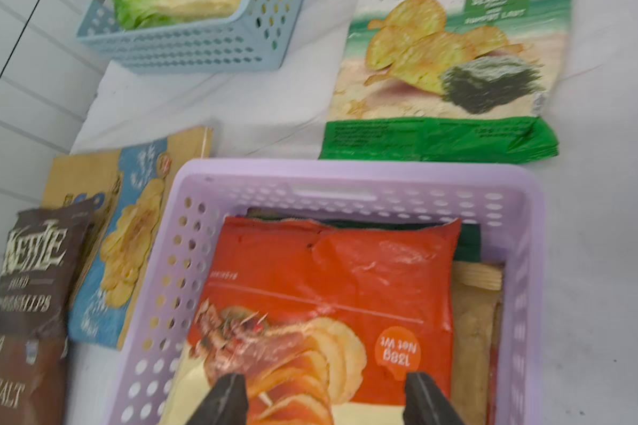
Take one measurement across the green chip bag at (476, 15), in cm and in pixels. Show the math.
Physical span ≈ 18.2 cm
Endpoints: (356, 5), (570, 23)
Apparent span = √((570 − 356)² + (23 − 5)²) = 215 px
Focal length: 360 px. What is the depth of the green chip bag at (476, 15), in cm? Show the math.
Depth = focal length × physical span ÷ apparent span = 360 × 18.2 ÷ 215 = 30.5 cm
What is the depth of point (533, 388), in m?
0.153
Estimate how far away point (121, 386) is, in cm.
24.8
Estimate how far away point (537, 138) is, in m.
0.247
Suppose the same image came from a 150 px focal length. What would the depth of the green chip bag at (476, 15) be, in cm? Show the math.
Depth = focal length × physical span ÷ apparent span = 150 × 18.2 ÷ 215 = 12.7 cm
